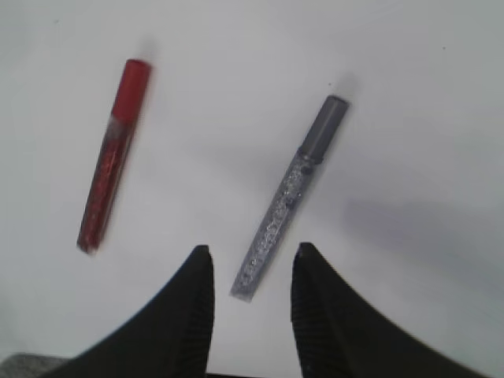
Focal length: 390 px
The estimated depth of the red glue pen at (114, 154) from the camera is 23 cm.
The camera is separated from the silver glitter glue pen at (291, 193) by 20 cm.
